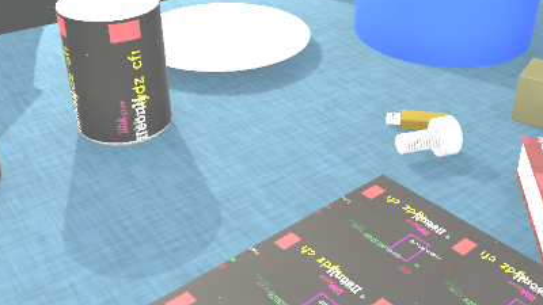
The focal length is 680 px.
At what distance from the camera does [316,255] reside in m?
0.412

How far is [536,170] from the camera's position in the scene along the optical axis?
17.87 inches

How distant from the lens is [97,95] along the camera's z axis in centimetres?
52.3

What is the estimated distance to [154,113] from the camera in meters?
0.545

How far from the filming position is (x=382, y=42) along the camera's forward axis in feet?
2.247

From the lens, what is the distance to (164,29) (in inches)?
28.40

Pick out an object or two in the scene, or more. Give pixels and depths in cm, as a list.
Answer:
- plate (231, 37): 72.0 cm
- can (116, 61): 50.8 cm
- plug (413, 118): 55.8 cm

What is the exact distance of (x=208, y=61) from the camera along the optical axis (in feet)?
2.198

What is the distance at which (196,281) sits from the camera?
39.7 cm
